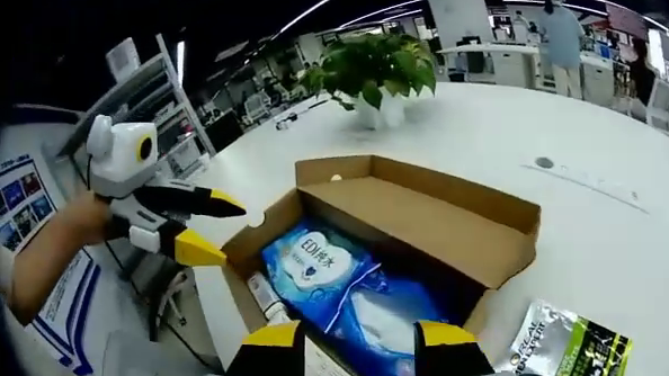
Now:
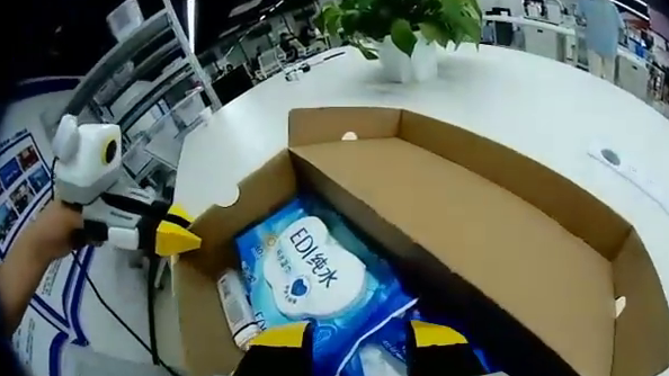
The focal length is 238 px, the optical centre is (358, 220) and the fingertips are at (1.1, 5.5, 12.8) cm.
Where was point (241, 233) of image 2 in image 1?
[265, 247]
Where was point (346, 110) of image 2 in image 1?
[333, 160]
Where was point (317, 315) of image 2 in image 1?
[323, 285]
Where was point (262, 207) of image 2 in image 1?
[280, 229]
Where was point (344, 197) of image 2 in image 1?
[336, 214]
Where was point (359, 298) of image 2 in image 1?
[348, 270]
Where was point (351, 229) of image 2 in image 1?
[341, 235]
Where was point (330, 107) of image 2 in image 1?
[322, 158]
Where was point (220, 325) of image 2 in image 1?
[253, 307]
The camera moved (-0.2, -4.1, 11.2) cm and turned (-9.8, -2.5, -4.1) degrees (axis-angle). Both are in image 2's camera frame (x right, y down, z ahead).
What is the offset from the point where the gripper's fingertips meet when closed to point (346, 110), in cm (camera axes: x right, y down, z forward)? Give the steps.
Same point in image 1: (333, 160)
Lens distortion: small
Corrected for the turn = (333, 160) rotated by (9.8, 2.5, 4.1) degrees = (348, 113)
Parallax in y = 113 - 110 = 3 px, too small to triangulate
Estimated depth ~ 23.9 cm
Right of the camera ~ -1.3 cm
Down from the camera ~ -11.9 cm
Offset = (right, down, depth) - fingertips = (-1.3, -11.9, 23.9) - (1.1, 5.5, 12.8) = (-2.4, -17.4, 11.1) cm
Would the fingertips close on that exact spot? no
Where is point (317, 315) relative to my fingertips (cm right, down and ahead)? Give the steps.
Same point in image 1: (323, 285)
Lens distortion: small
Corrected for the turn = (323, 285) rotated by (9.8, 2.5, 4.1) degrees = (331, 240)
Parallax in y = 240 - 315 = -75 px
Pixels from centre = 240 - 220 = 20 px
Depth = (focal length * move down - pixels from centre * move ahead) / parallax = (238 * (-4.1) - 20 * 11.2) / (-75) = (-975.8 - 224) / (-75) = -1199.8 / (-75) = 16.0 cm
Right of the camera ~ -3.0 cm
Down from the camera ~ 6.9 cm
Offset = (right, down, depth) - fingertips = (-3.0, 6.9, 16.0) - (1.1, 5.5, 12.8) = (-4.1, 1.4, 3.2) cm
Would the fingertips close on that exact spot? no
